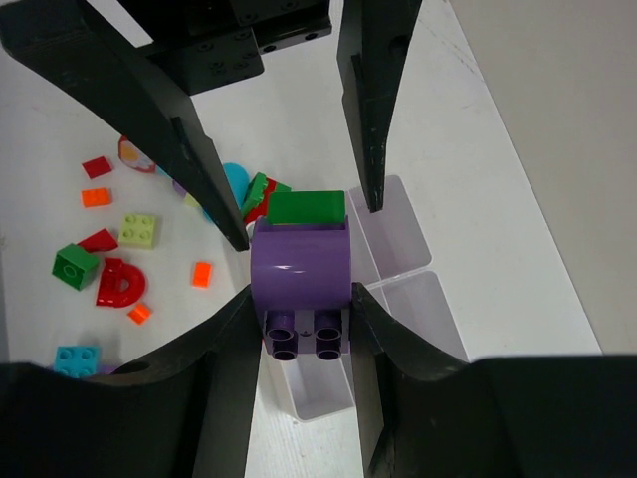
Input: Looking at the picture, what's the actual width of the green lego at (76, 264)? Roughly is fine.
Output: 4 centimetres
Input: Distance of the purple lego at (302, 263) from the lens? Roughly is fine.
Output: 13 centimetres
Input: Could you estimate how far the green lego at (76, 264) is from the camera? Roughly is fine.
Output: 36 centimetres
